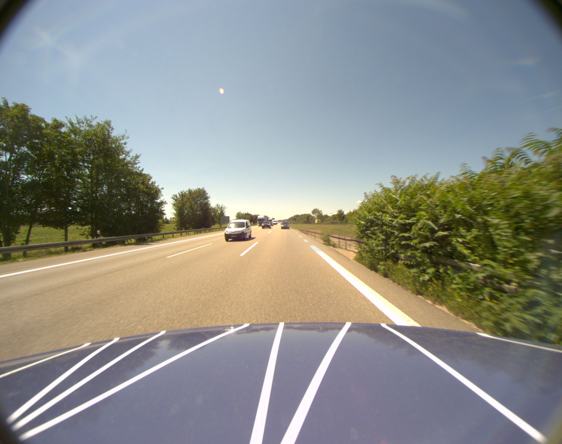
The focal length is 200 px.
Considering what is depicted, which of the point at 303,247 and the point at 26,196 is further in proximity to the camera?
the point at 26,196

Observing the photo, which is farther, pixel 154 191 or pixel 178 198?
pixel 178 198

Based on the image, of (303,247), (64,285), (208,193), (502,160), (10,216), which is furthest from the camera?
(208,193)

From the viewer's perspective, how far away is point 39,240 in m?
33.3

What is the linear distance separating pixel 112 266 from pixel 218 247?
586 centimetres

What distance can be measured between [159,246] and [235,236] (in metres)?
5.89

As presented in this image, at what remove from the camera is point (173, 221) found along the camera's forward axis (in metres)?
35.7

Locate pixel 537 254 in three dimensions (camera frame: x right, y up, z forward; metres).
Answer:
(3.16, -0.37, 2.44)

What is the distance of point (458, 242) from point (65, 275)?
11463 mm

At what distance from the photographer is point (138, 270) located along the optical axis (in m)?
7.39

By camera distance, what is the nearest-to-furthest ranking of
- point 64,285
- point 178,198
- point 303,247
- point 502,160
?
1. point 64,285
2. point 303,247
3. point 502,160
4. point 178,198

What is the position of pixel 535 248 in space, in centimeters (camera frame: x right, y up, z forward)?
(299, -28, 232)

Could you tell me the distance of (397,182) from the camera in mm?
5499

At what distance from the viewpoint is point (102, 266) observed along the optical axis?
8408 millimetres

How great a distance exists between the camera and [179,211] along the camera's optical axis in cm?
3549

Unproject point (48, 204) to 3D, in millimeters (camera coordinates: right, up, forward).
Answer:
(-18564, 1559, 15688)

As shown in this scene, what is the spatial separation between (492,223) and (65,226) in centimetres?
2430

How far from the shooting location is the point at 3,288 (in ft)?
18.5

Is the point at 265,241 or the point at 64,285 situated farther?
the point at 265,241

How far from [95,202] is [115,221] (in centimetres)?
238

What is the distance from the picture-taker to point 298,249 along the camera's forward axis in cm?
1103

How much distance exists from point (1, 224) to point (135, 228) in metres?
9.40

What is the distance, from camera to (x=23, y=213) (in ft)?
44.8
